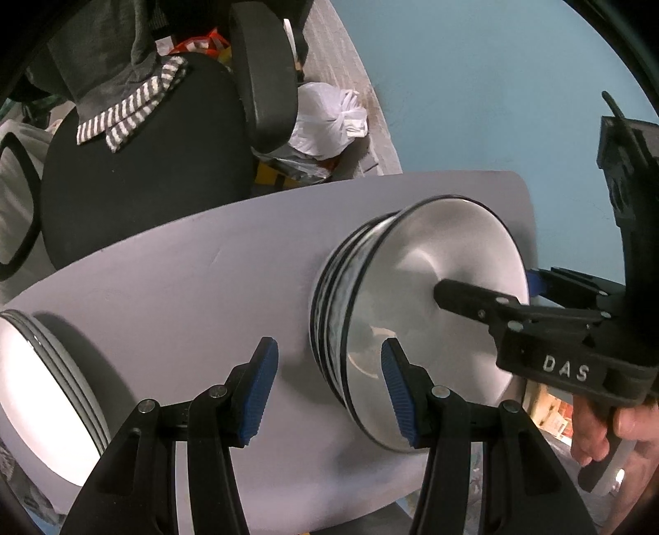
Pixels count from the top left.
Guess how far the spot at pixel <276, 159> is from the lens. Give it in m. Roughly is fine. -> 0.59 m.
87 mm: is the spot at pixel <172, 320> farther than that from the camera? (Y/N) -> Y.
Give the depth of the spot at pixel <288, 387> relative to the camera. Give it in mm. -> 181 mm.
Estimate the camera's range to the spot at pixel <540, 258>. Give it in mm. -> 251 mm.
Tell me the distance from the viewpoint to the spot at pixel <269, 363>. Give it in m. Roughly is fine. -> 0.10 m.
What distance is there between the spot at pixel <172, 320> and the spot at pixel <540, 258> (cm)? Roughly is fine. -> 41 cm.
